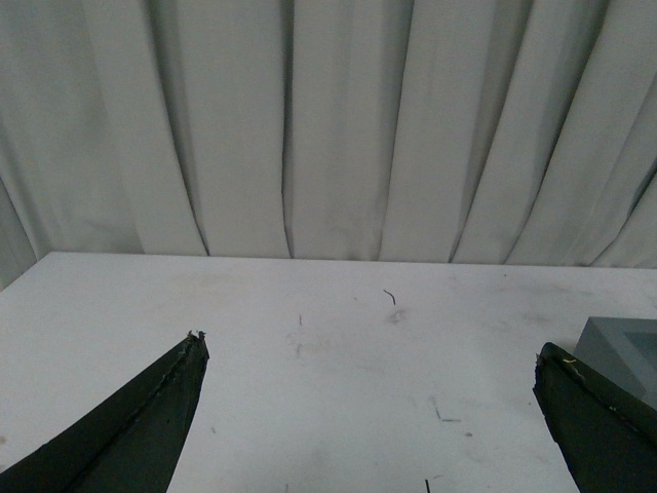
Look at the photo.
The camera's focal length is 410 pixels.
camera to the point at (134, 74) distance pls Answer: 17.5 in.
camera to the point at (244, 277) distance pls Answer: 22.5 in.
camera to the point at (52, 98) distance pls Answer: 18.8 in.
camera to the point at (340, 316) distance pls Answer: 20.1 in.
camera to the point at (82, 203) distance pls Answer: 22.3 in.
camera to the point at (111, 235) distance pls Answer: 23.8 in.
